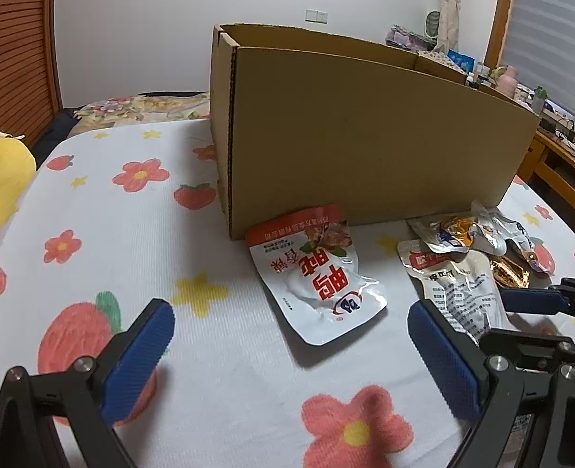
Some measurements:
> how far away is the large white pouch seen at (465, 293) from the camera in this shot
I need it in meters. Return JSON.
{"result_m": 0.163}
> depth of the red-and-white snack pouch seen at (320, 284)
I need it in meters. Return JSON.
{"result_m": 0.158}
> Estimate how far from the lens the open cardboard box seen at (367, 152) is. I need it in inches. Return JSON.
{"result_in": 6.6}
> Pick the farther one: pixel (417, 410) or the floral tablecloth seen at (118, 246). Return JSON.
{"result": "floral tablecloth seen at (118, 246)"}
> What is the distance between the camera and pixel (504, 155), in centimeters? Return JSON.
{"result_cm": 21.1}
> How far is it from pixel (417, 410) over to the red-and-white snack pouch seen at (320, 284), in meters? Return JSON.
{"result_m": 0.090}
